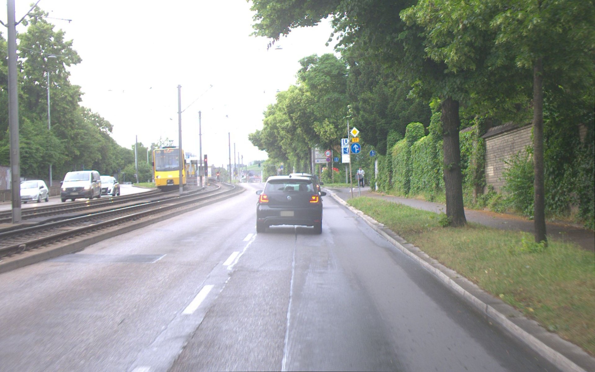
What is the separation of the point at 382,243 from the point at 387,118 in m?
39.1

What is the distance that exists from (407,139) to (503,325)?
154ft

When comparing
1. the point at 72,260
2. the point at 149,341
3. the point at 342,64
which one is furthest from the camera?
the point at 342,64

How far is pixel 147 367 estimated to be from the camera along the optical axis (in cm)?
808

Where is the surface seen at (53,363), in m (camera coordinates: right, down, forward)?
(-1.89, 1.41, 8.29)

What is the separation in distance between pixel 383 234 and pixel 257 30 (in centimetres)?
549

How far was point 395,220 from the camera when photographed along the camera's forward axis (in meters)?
27.5

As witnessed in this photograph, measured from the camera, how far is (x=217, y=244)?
68.1 ft

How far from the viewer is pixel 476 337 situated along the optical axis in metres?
9.65

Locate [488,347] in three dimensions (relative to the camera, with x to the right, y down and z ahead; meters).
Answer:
(1.66, 1.41, 9.14)

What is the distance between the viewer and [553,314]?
32.5ft

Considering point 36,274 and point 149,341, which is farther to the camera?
point 36,274

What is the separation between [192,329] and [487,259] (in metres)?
6.35

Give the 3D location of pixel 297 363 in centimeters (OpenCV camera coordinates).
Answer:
(2, 142, 838)

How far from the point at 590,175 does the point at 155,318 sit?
15.5 m

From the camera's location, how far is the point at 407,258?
1805 cm

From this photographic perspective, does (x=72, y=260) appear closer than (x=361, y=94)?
Yes

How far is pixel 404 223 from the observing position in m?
25.4

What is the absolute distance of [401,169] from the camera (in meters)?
60.2

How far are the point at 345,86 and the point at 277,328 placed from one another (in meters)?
65.3

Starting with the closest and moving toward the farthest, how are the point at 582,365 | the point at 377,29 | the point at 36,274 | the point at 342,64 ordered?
the point at 582,365 < the point at 36,274 < the point at 377,29 < the point at 342,64

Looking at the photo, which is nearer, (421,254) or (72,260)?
(72,260)

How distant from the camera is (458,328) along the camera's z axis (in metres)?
10.2
